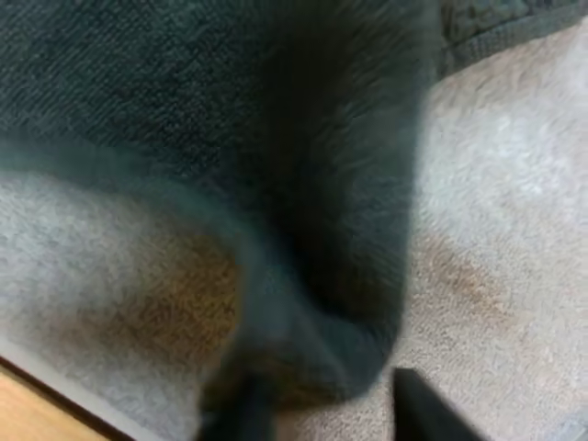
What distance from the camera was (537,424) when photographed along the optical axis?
270 millimetres

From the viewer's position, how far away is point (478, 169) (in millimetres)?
169

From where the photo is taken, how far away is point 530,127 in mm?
170

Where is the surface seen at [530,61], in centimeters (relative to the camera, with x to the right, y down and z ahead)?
(6.8, -5.0, 16.6)

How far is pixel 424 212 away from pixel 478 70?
0.044 m

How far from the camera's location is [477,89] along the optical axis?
0.163 metres

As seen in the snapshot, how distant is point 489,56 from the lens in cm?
16.2

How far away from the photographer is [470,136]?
16.5 cm

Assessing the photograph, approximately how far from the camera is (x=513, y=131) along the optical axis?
168mm

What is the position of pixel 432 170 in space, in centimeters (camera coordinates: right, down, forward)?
(3.9, -1.7, 16.5)

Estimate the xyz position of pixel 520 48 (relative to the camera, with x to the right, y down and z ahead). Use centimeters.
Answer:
(6.4, -5.3, 16.4)

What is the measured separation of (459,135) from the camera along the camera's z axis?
0.164 meters

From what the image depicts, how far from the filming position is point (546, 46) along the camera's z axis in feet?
0.546
